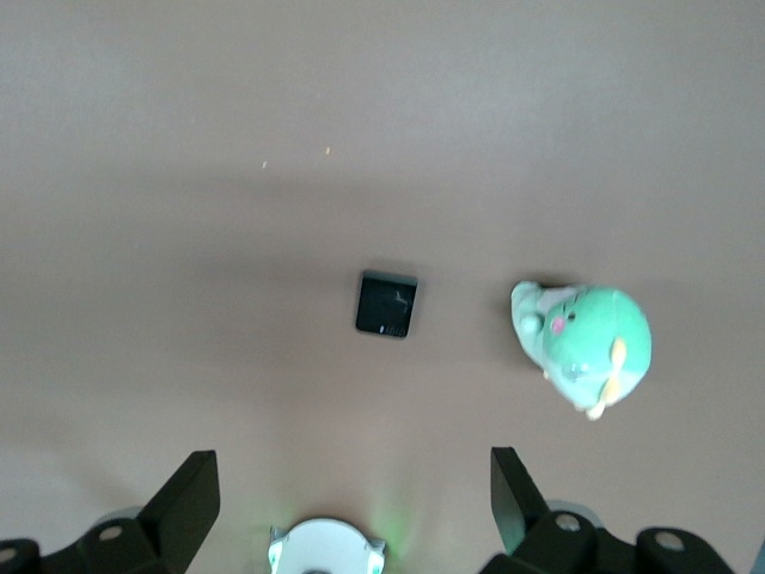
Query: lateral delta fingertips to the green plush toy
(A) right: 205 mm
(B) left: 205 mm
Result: A
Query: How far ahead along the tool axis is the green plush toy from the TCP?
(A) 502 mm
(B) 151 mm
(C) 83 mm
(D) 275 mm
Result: D
